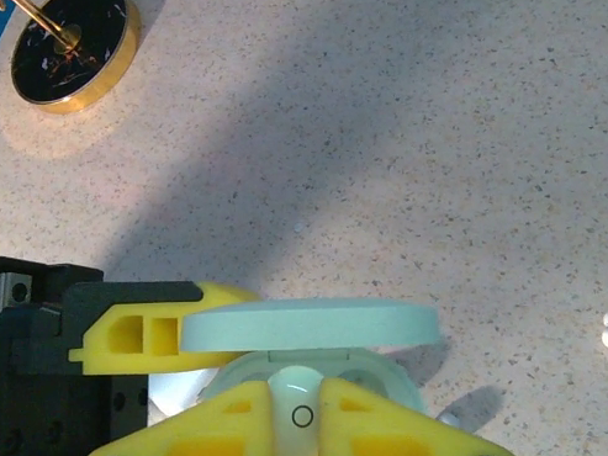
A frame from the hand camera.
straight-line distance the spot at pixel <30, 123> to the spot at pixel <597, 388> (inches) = 21.8
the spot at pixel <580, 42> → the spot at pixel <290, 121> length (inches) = 8.5
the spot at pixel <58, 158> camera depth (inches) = 18.8
